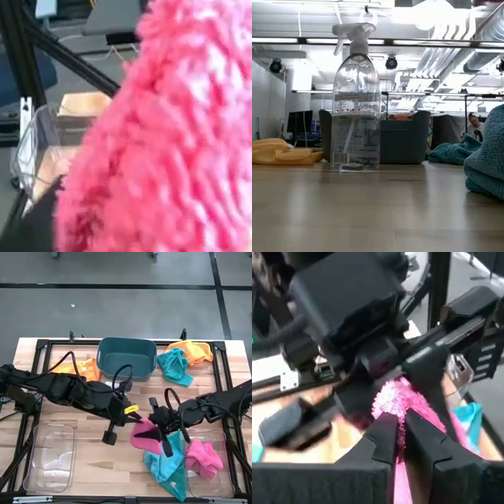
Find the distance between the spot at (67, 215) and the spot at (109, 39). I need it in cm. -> Roughly 94.0cm.
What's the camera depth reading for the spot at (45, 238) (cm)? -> Roughly 6.6cm.
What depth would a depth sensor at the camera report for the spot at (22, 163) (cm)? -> Roughly 58.9cm.
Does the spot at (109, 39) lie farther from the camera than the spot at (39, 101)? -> Yes.
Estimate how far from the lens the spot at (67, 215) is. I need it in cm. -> Roughly 6.2cm.
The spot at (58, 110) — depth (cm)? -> Roughly 58.7cm.
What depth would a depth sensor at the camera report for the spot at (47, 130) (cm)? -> Roughly 59.2cm.
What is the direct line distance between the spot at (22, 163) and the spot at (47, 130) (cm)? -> Roughly 7.1cm.
